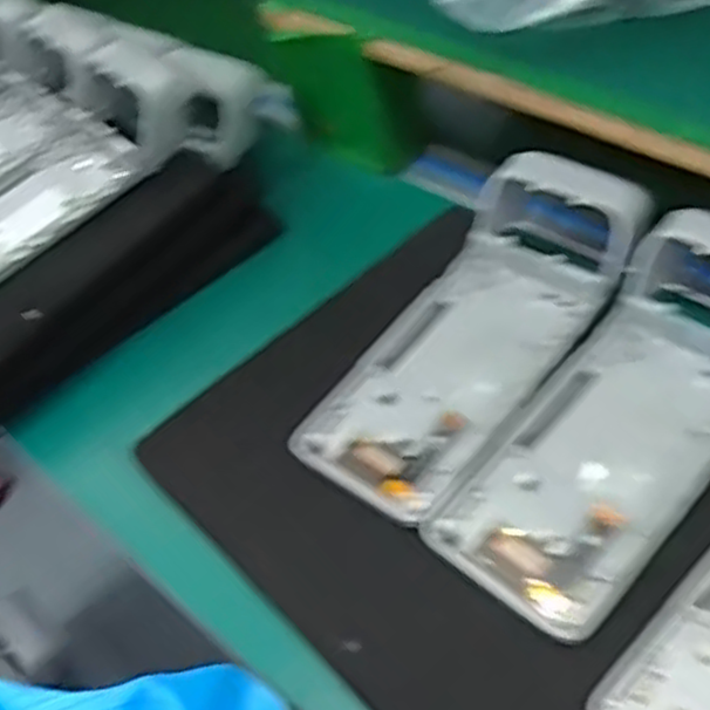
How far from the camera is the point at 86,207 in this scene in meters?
0.501

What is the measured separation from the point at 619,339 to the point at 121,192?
0.973 ft

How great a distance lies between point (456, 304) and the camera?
471 mm

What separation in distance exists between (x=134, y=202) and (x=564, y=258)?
0.825 ft

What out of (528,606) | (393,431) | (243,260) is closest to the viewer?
(528,606)

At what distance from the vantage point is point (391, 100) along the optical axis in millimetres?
567

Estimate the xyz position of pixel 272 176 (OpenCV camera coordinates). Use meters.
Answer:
(-0.056, -0.122, 0.580)

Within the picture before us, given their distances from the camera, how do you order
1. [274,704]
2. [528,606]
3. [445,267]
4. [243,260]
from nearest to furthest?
[274,704]
[528,606]
[445,267]
[243,260]

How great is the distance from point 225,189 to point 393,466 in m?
0.219

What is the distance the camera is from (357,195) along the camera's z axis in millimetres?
589

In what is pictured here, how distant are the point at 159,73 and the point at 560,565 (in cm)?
37.6

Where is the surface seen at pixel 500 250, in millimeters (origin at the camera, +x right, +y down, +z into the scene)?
(83, -60, 487)

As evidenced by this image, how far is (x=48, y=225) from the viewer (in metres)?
0.493

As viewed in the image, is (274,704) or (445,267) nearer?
(274,704)

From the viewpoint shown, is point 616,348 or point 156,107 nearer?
point 616,348

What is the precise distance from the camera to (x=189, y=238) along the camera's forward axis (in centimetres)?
51.1

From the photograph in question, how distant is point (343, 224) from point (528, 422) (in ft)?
0.718

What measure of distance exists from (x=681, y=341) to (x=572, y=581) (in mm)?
144

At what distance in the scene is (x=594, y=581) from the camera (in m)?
0.359

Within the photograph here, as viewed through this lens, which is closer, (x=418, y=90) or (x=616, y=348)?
(x=616, y=348)

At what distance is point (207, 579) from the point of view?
49.8 cm

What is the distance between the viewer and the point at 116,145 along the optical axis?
0.507 meters

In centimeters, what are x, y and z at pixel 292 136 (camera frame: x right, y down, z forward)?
(-4.4, -15.5, 60.2)
